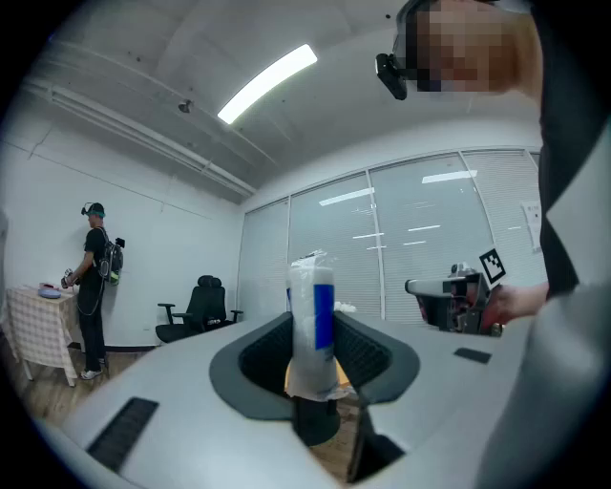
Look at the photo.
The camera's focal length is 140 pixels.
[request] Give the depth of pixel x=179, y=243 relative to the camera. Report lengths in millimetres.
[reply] 1736 millimetres
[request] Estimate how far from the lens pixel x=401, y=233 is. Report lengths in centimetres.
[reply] 118.6 centimetres
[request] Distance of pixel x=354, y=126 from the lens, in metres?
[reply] 1.707 metres
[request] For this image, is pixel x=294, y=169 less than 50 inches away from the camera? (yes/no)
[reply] no
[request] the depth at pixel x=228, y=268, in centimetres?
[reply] 238.5 centimetres
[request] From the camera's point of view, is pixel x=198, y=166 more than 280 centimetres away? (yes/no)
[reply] no
